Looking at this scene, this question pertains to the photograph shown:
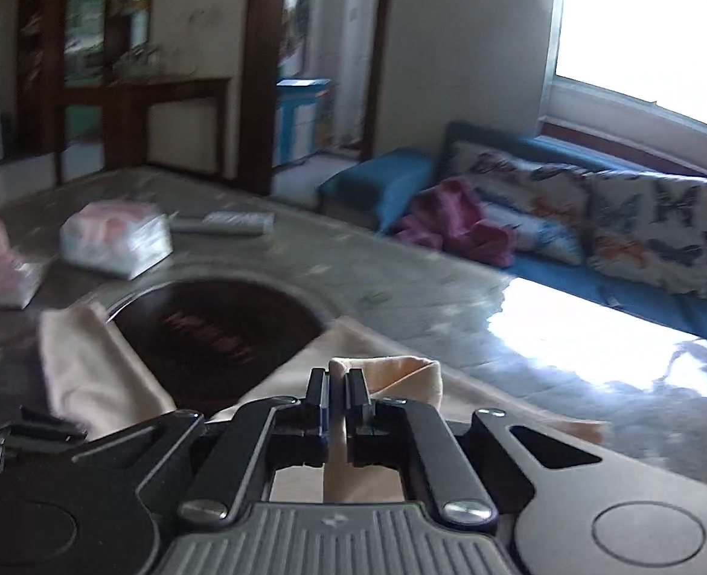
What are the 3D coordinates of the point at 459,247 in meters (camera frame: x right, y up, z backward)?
(0.353, 0.130, -1.461)

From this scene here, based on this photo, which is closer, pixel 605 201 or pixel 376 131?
pixel 605 201

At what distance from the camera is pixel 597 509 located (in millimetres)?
54

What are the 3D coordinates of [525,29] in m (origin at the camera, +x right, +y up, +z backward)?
(0.783, 1.142, -1.661)

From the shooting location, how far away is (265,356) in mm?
414

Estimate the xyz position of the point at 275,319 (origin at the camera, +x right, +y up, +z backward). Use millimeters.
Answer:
(-82, -34, -469)

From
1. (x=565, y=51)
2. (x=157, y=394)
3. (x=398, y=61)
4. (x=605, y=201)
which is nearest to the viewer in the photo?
(x=157, y=394)

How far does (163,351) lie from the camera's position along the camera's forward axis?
40.0 centimetres

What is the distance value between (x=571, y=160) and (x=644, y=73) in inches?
45.66

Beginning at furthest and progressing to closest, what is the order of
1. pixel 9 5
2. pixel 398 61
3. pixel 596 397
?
pixel 9 5 → pixel 398 61 → pixel 596 397

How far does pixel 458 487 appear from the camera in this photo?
0.066 metres

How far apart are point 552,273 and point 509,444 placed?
60.52 inches

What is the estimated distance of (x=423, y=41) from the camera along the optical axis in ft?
6.125

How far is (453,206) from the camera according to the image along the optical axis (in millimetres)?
1588

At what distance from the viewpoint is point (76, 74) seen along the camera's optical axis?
3.437m

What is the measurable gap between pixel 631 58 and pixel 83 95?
125.65 inches

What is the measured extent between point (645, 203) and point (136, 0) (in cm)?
339.0

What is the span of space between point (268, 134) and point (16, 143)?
320.4 cm

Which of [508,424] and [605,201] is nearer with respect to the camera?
[508,424]

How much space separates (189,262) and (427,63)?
5.858 ft

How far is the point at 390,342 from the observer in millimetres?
452

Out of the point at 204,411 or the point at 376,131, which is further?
the point at 376,131

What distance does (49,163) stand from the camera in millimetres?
3205
